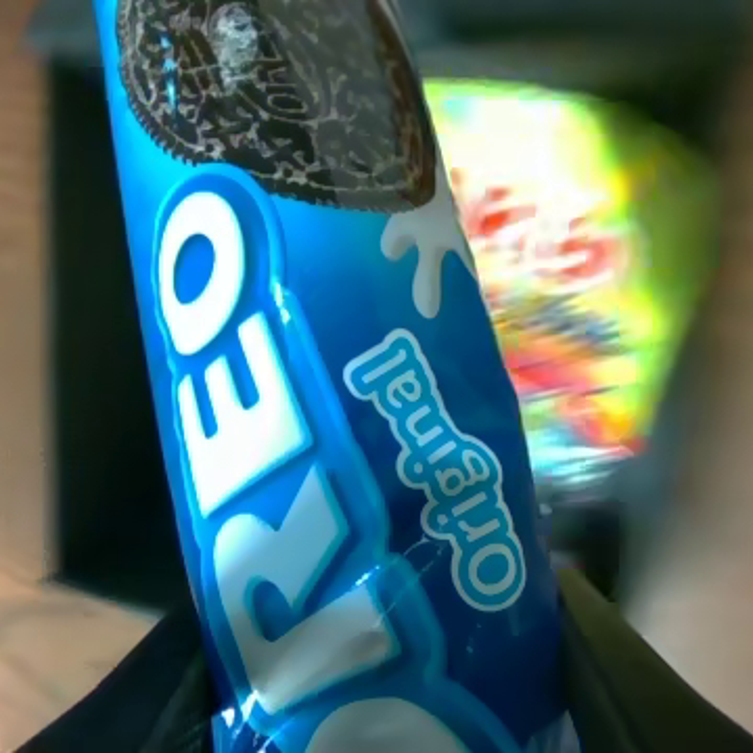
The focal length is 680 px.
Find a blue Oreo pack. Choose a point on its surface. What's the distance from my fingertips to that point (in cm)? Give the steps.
Where the fingertips would meet: pixel (377, 622), depth ≈ 9.5 cm
Blue Oreo pack: pixel (373, 582), depth ≈ 6.7 cm
Forward = object depth - fingertip depth = 6.7 - 9.5 = -2.8 cm
Right of the fingertips ≈ 0.0 cm
Down from the fingertips ≈ -1.4 cm
Straight-line distance = √(forward² + right² + down²) = √((-2.8)² + 0.0² + (-1.4)²) = 3.1 cm
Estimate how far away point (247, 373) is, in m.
0.07
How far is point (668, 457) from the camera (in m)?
0.24
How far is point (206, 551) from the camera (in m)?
0.07
